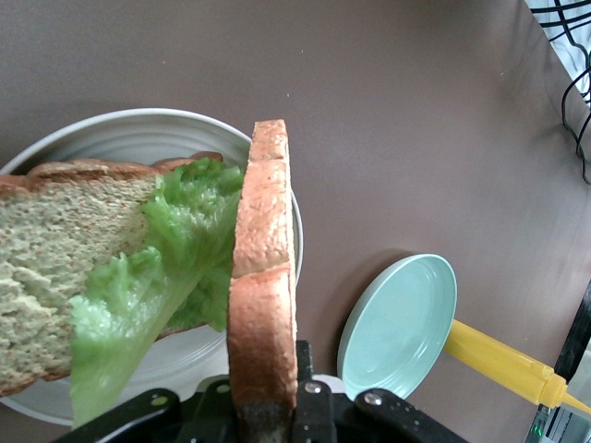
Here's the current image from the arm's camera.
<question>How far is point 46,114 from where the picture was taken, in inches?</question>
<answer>7.2 in</answer>
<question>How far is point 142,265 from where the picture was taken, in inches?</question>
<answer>6.8 in</answer>
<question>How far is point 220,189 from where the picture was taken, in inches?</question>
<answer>8.4 in</answer>
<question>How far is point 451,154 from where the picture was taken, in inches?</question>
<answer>16.2 in</answer>
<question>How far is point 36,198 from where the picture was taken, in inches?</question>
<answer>6.0 in</answer>
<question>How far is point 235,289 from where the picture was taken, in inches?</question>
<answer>3.9 in</answer>
